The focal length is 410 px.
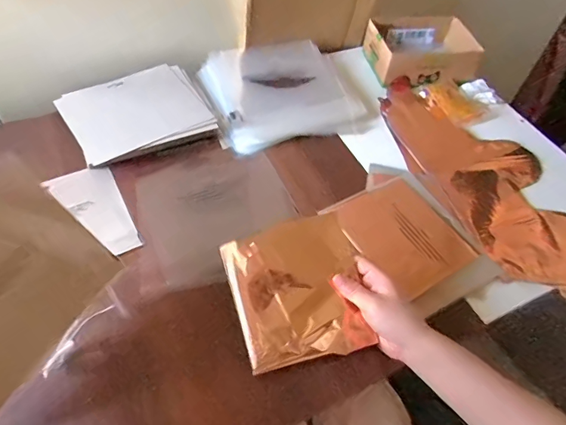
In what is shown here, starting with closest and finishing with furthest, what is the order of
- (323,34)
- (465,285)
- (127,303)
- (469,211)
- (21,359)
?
(21,359) < (127,303) < (465,285) < (469,211) < (323,34)

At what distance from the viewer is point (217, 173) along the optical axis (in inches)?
24.35

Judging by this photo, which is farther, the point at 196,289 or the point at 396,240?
the point at 396,240

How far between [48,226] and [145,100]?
33.7cm

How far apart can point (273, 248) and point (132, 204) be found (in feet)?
0.764

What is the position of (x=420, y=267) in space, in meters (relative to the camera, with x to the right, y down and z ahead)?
(0.187, 0.075, 0.556)

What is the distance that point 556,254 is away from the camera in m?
0.569

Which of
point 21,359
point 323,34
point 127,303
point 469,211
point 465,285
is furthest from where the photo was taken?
point 323,34

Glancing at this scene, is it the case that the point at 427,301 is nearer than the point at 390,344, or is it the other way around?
the point at 390,344

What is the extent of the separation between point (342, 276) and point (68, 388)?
1.019 feet

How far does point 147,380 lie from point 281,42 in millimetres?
648

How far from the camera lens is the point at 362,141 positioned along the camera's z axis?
2.264ft

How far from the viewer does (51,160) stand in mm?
623

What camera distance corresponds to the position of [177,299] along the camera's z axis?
0.499m

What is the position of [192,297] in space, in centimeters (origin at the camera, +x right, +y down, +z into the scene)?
(-11.2, 10.5, 50.5)

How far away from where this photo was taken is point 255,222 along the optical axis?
22.42 inches

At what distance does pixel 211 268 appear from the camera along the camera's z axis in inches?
20.57

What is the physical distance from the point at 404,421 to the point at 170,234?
16.06 inches

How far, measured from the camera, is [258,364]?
16.91 inches

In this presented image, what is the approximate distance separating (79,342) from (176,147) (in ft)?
1.060

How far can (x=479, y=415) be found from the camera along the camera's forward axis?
41.0 cm

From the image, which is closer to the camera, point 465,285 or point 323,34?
point 465,285

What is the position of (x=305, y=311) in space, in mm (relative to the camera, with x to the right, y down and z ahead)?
(24, 106, 438)
